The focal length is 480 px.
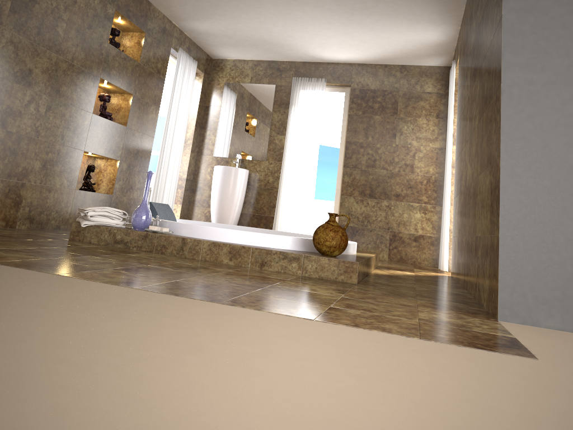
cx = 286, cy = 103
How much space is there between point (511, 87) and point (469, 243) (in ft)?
4.47

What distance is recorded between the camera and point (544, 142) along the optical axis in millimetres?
2216

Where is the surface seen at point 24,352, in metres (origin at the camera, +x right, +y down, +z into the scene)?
(-0.50, 0.47, 0.92)

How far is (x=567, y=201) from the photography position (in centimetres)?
213

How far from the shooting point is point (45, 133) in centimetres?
400

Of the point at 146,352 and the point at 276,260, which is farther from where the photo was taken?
the point at 276,260

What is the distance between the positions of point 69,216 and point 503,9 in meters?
3.88

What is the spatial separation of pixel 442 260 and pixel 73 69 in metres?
3.98

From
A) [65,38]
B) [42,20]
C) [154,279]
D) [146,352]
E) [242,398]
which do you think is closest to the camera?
[242,398]

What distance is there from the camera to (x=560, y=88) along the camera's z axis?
2261 mm

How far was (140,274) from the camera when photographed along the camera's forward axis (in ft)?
6.99

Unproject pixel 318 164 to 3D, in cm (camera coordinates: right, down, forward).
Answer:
(146, 275, 2194)

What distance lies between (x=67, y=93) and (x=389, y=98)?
3.87 metres

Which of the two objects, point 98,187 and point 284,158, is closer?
point 98,187

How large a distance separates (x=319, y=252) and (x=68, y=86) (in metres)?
2.64

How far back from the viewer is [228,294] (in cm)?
188

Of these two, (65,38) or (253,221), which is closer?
(65,38)

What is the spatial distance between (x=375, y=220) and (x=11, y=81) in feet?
13.9

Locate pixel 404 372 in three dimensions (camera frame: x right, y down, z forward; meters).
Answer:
(0.27, 0.61, 1.10)

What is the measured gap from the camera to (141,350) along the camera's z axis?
3.34 ft

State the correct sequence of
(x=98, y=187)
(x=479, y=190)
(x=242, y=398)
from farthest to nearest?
(x=98, y=187) > (x=479, y=190) > (x=242, y=398)

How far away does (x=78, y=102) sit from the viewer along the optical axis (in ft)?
14.3

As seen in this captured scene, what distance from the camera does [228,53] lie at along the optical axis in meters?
6.81
